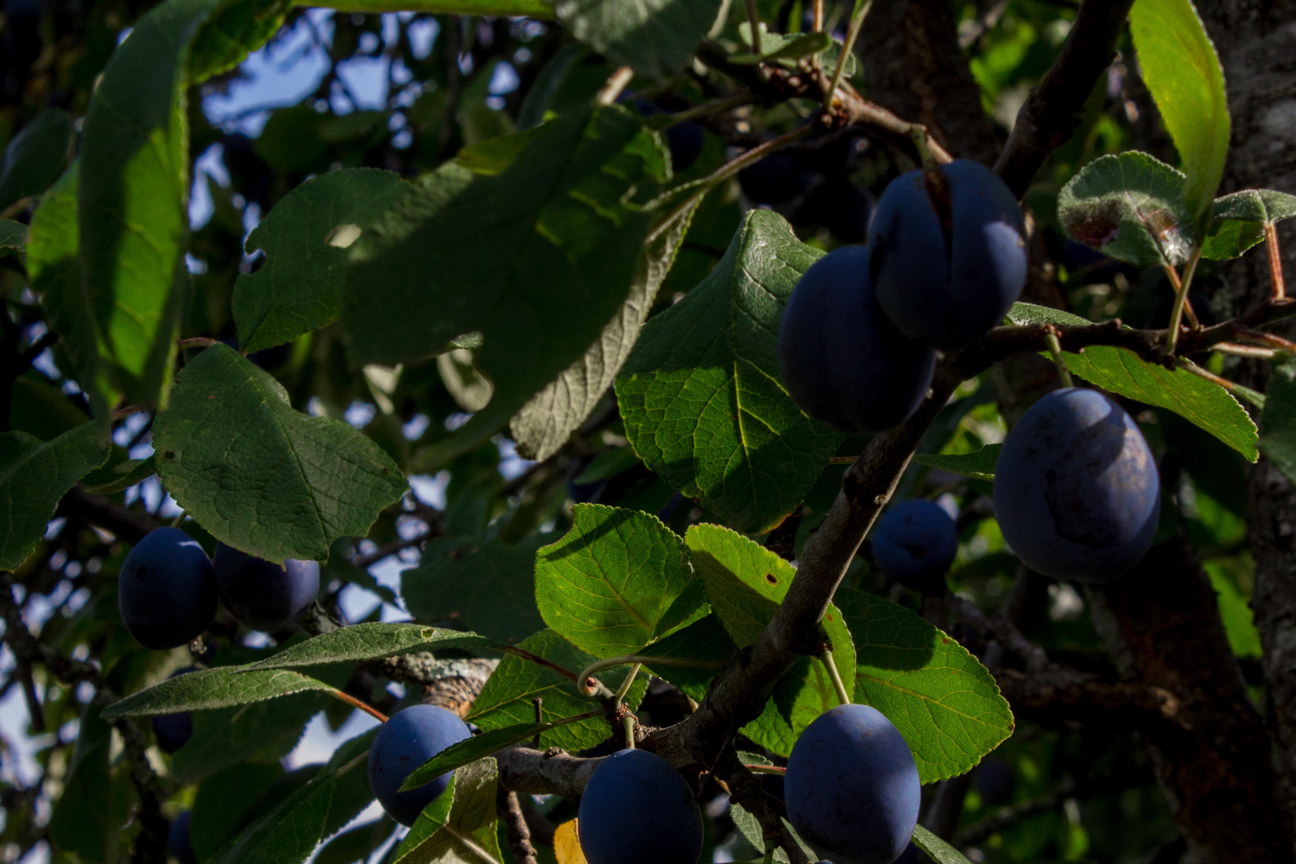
1. Can you tell me which is farther away, the green leaf at (x=729, y=386) or the cluster of plums at (x=904, y=298)?
The green leaf.
2. Would you mind estimating how wide the small unripe plum at (x=1077, y=488) is, in mm? Roughly is fine.
28 mm.
3. I'd like to know the distance between the green leaf at (x=729, y=386) and the small unripe plum at (x=1077, y=488). I need it in mm. Roughly is fine.
78 mm.
4. What's the grasp width for the green leaf at (x=729, y=386), in mm? Roughly is fine.
45 mm.
5. length the cluster of plums at (x=904, y=298) please
I need it in mm. Roughly is fine.
47 mm.
